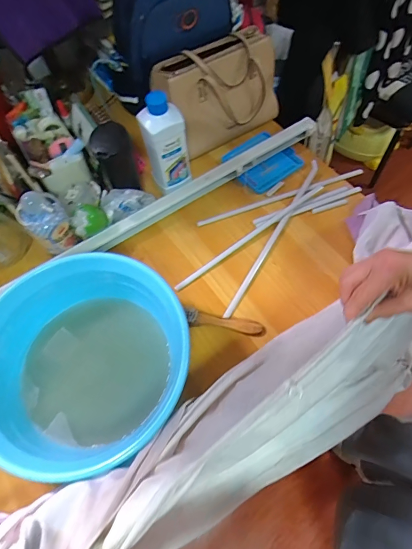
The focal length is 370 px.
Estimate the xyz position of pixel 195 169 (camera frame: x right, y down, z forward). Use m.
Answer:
(-0.026, -0.271, 0.942)

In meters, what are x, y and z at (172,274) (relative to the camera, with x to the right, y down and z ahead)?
(-0.070, 0.000, 0.773)

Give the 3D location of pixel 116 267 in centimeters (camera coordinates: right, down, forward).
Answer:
(-15.9, -1.2, 65.0)

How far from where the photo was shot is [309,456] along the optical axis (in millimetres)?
621

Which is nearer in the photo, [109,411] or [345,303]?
[345,303]

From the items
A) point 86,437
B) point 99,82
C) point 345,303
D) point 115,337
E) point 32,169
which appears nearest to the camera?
point 345,303

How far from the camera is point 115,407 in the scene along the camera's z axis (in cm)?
65.2

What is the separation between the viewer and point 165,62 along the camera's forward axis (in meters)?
0.779

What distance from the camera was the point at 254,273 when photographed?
0.745 m

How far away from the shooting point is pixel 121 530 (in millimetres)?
441

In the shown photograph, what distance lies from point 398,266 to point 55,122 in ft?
2.595

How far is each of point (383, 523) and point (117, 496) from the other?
52.3cm

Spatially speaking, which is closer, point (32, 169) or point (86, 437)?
point (86, 437)

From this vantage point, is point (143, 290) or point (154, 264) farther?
point (154, 264)

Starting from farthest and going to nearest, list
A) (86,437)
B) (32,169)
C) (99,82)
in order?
1. (99,82)
2. (32,169)
3. (86,437)

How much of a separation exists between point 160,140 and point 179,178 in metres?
0.120

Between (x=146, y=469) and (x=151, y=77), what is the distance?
750mm

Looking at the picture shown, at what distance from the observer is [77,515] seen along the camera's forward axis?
47.3cm

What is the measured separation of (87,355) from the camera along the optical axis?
0.669 m

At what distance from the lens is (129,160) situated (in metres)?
0.758

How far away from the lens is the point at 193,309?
0.705 metres

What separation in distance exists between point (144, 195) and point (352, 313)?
544mm

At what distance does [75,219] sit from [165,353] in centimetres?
32.6
